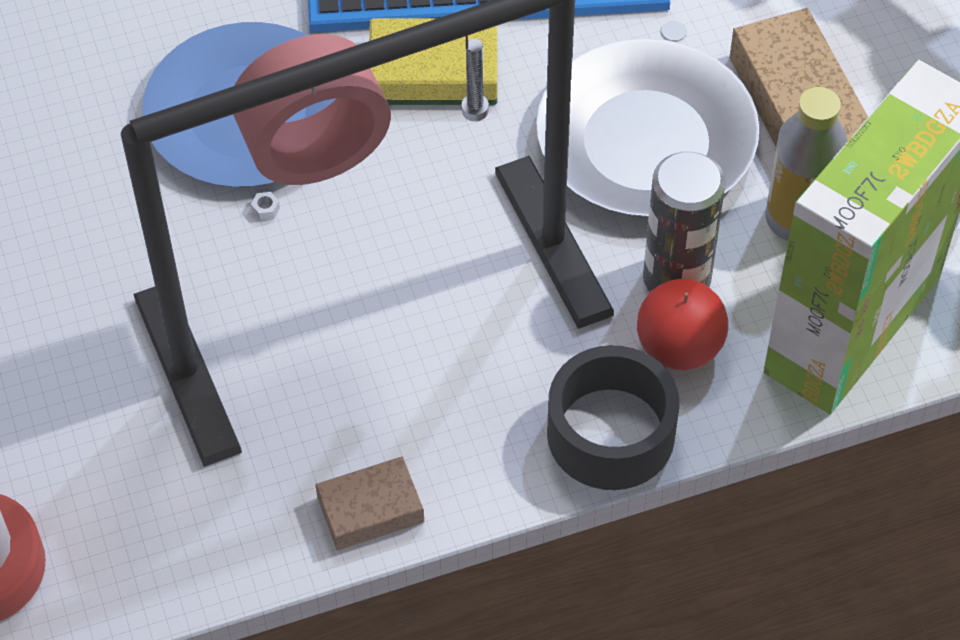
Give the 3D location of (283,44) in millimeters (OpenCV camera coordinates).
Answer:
(-132, -185, 1537)

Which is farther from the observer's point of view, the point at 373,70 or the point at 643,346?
the point at 373,70

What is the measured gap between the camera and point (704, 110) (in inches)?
72.89

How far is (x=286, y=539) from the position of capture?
1.652 metres

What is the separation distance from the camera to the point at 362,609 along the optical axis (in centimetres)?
250.1

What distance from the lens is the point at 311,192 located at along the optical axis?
5.963ft

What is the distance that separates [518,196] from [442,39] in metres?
0.308

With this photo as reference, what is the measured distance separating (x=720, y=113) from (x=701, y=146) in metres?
0.033

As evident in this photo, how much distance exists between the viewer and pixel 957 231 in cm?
179.4

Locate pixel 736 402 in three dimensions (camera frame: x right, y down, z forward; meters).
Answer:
(0.192, 0.062, 1.712)

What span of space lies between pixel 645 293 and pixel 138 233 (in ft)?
1.312

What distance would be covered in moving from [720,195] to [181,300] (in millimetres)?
395

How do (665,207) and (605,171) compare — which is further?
(605,171)

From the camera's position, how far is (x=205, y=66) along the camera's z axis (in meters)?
1.876

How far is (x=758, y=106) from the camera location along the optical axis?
1851 millimetres

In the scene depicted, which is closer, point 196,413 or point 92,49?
point 196,413

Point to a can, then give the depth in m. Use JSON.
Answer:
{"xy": [683, 219], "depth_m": 1.657}

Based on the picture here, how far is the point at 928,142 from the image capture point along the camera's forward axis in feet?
5.129
